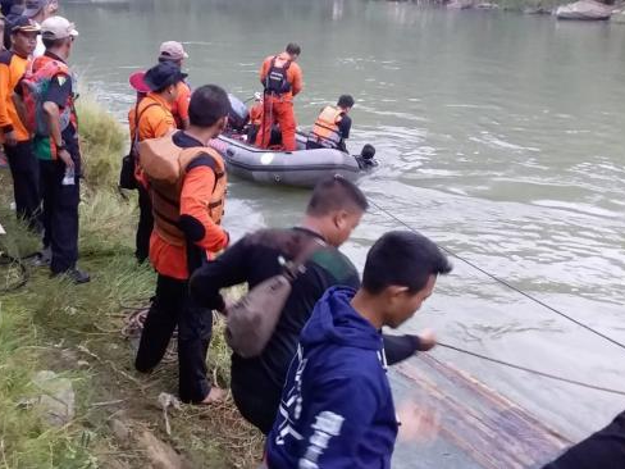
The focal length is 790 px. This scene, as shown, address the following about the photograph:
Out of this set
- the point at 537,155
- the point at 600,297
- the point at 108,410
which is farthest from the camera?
the point at 537,155

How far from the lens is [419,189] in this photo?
10.8 meters

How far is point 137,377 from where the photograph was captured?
4.03 metres

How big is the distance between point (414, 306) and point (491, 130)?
520 inches

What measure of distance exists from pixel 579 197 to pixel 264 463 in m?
9.21

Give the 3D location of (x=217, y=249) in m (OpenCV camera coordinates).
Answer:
(-0.43, 0.07, 3.56)

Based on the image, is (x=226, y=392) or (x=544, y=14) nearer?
(x=226, y=392)

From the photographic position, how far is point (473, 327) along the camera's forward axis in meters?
6.65

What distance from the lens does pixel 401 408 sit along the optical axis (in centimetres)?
255

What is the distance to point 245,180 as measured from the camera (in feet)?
34.4

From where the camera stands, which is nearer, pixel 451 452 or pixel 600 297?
pixel 451 452

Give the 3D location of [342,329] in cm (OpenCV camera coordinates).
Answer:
(8, 24, 202)

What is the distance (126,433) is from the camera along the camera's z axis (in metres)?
3.36

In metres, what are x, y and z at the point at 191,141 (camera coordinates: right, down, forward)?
(-0.56, -0.43, 3.63)

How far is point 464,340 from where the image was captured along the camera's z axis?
21.1 ft

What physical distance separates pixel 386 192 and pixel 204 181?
23.6ft

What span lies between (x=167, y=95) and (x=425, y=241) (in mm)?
3396

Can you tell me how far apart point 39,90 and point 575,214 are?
23.4ft

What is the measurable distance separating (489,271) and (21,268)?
4.71 metres

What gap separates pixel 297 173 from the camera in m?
9.90

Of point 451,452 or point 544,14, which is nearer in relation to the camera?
point 451,452

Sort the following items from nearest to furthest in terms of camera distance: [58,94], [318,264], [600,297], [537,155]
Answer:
[318,264] → [58,94] → [600,297] → [537,155]

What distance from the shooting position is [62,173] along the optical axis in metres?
5.01
